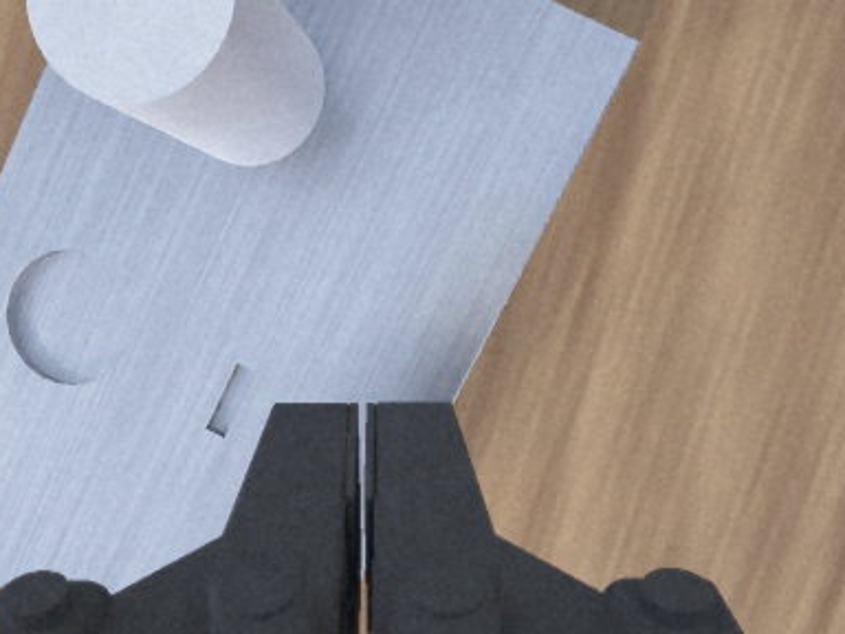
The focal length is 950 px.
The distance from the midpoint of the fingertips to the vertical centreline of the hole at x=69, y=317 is 75 millimetres.
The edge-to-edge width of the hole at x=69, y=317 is 27 millimetres.
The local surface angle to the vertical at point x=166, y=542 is 90°.
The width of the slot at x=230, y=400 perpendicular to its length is 4 millimetres.
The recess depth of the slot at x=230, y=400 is 4 millimetres.
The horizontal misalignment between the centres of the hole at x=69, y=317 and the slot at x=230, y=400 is 37 millimetres.
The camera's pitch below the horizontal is 84°.
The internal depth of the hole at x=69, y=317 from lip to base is 3 millimetres.
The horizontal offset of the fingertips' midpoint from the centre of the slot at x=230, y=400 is 40 millimetres.
